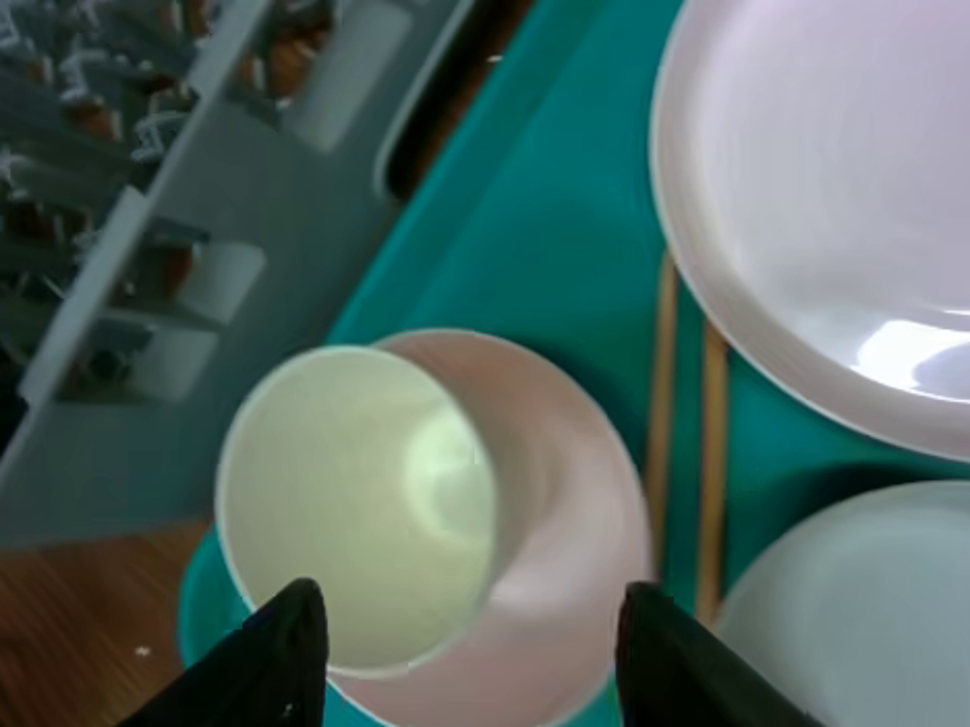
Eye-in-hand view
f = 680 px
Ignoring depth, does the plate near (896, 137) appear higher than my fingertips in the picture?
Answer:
yes
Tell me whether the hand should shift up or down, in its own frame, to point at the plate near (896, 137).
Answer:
up
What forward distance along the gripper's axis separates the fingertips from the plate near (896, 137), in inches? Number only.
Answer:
5.5
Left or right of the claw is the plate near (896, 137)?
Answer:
right
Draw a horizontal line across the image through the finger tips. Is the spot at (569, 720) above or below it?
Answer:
below
